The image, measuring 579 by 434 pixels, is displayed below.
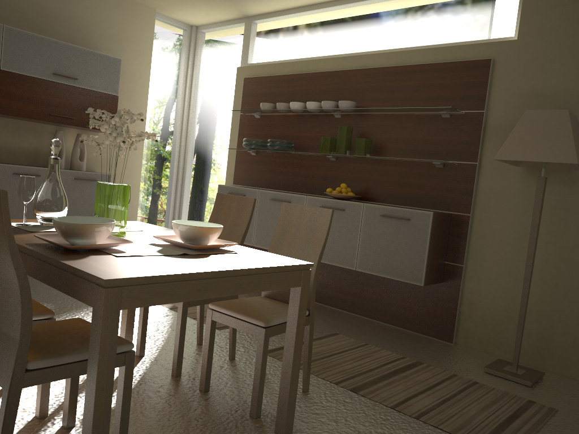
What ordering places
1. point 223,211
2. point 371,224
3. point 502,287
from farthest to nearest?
point 371,224, point 502,287, point 223,211

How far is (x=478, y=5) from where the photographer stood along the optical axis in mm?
4088

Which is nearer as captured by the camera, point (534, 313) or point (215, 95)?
point (534, 313)

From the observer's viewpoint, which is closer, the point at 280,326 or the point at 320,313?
the point at 280,326

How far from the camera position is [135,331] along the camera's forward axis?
3.45 metres

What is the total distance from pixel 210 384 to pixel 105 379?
46.6 inches

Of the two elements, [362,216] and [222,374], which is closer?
[222,374]

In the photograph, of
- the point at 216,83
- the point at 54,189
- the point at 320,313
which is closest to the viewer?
the point at 54,189

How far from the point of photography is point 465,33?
4.15 meters

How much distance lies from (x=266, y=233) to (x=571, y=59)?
2887 mm

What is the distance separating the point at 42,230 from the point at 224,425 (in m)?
1.21

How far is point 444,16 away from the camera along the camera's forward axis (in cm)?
428

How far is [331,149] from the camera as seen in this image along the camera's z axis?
461 cm

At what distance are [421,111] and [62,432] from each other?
3.34 meters

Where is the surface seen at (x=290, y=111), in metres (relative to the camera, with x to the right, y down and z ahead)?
(0.01, -1.04, 4.90)

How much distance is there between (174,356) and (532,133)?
2599 millimetres

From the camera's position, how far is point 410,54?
434cm

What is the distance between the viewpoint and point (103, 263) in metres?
1.72

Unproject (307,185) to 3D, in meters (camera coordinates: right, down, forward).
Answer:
(0.18, -0.32, 5.01)

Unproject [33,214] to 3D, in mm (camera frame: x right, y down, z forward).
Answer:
(-2470, -25, 4831)

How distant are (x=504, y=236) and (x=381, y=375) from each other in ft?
4.94

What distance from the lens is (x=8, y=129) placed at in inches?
192

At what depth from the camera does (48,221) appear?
95.1 inches
